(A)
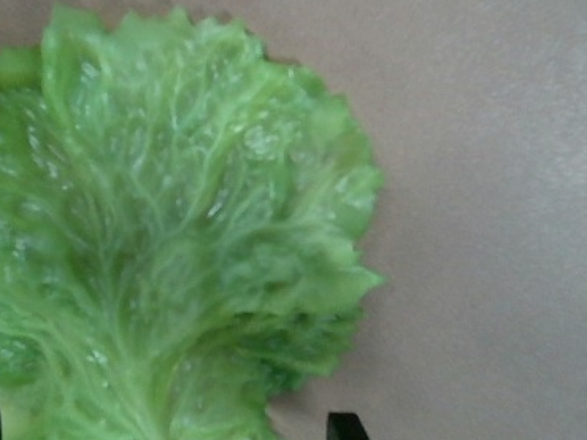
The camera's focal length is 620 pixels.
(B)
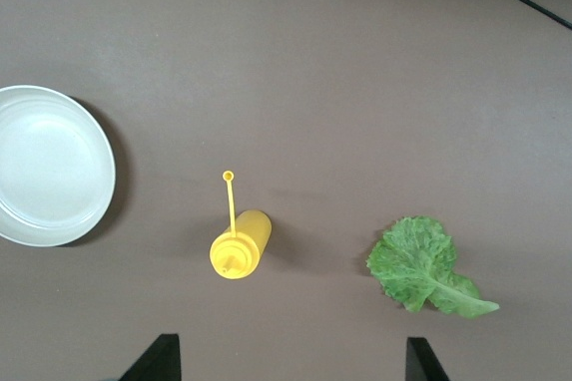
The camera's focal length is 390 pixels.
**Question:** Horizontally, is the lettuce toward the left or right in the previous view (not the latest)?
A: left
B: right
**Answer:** A: left

